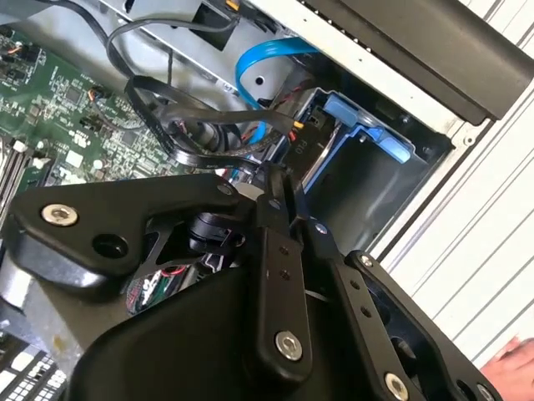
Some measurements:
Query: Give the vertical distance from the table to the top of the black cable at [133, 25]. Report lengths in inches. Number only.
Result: 4
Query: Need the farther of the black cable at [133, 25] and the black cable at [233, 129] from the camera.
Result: black cable at [233, 129]
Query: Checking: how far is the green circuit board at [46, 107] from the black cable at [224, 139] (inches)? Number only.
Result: 6
